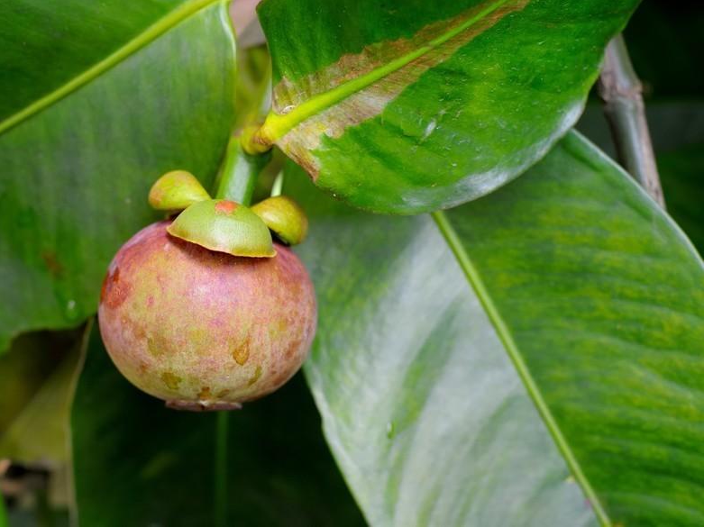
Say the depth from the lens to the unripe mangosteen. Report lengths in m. 0.296
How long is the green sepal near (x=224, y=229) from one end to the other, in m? 0.023
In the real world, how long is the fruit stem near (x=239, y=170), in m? 0.019
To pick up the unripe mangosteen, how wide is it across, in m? 0.051
